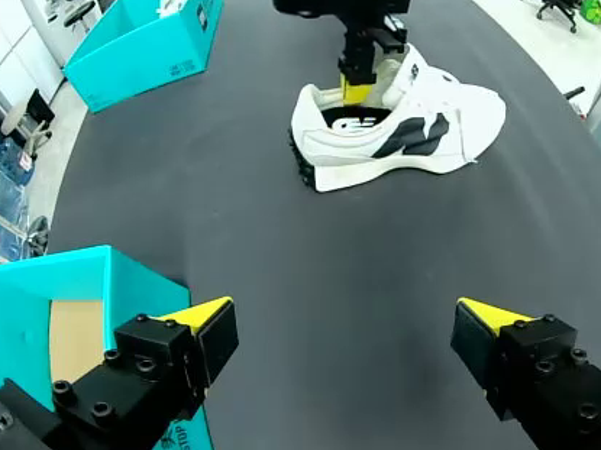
Is the surface at (316, 366) or is the surface at (258, 123) the farther one from the camera? Reply in plain English.
Answer:
The farther one is the surface at (258, 123).
What's the difference between how far the surface at (513, 151) is and how far the surface at (526, 249) is from the camera? Reply in plain English.
Answer:
My estimate is 5.4 centimetres.
Estimate the camera's range to the surface at (287, 350). Reply in plain English.
Answer:
Close to 29.9 centimetres.
What's the camera depth reading for the surface at (385, 219)? Reply in plain English.
Answer:
It's about 33.8 centimetres away.
